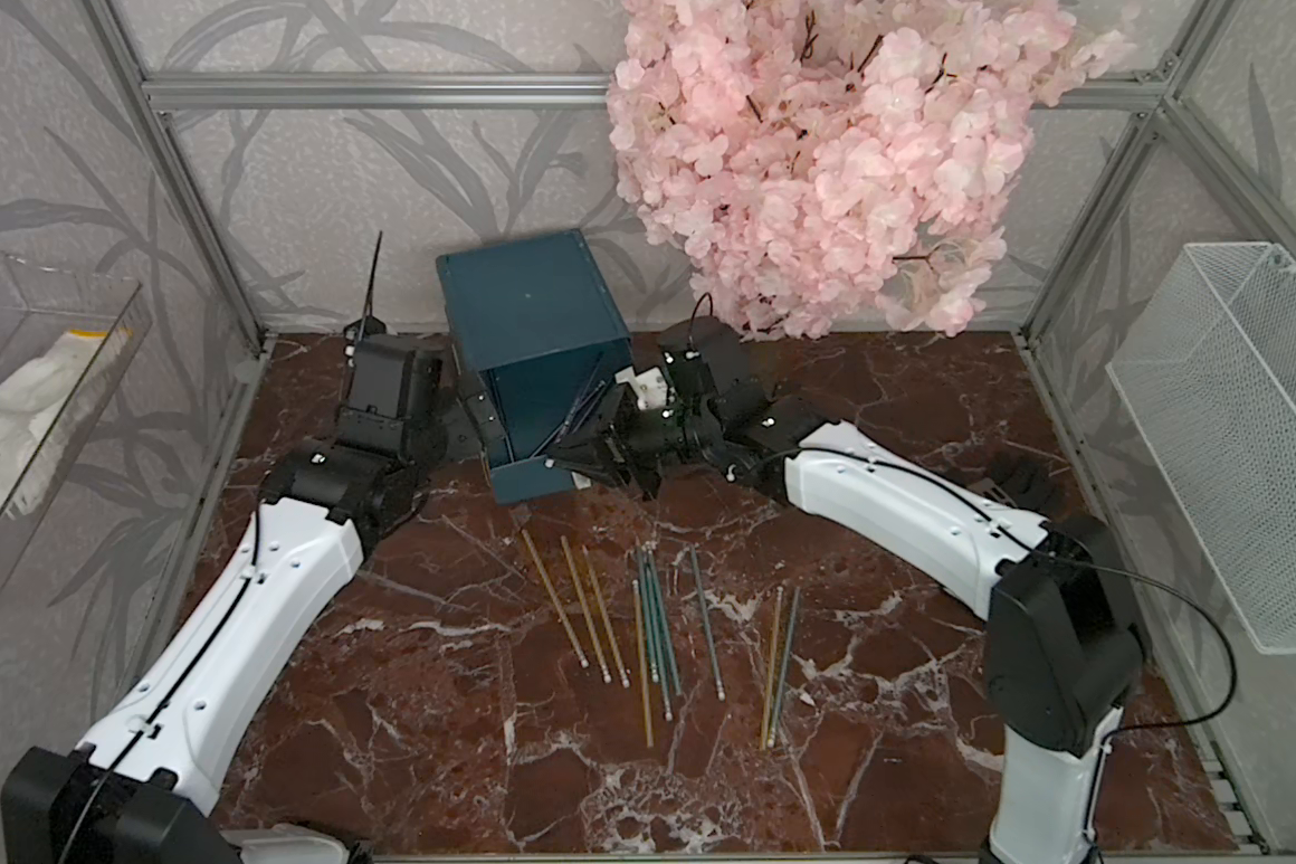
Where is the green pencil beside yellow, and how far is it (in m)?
(774, 725), 0.860 m
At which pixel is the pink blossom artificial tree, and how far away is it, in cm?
(815, 160), 63.5 cm
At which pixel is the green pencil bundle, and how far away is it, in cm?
(657, 615), 93.7 cm
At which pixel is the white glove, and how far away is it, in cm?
(17, 435), 69.0 cm
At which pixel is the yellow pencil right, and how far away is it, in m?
(780, 592), 0.960 m
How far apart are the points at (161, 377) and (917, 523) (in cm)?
93.3
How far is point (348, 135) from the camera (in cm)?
103.0
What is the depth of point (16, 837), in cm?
40.3
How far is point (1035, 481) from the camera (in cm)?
104.6
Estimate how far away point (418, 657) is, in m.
0.913
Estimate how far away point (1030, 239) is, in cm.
115.6
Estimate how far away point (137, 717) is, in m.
0.425
